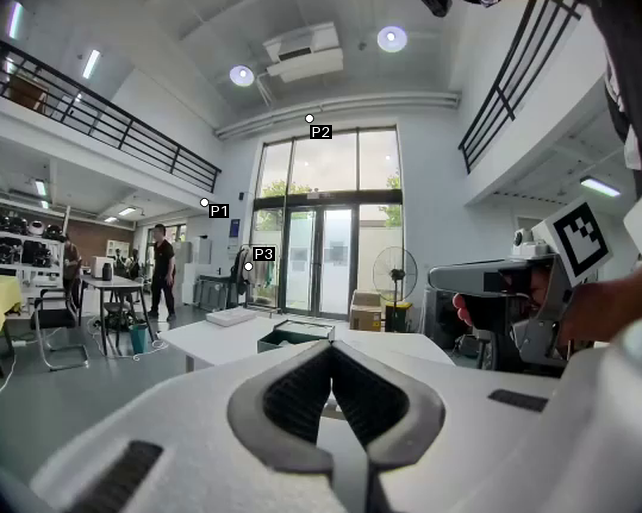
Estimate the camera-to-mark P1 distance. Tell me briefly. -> Estimated at 13.3 feet.
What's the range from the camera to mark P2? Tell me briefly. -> Close to 12.9 feet.
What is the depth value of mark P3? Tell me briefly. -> The depth is 12.1 feet.
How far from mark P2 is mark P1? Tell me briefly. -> Approximately 11.3 feet.
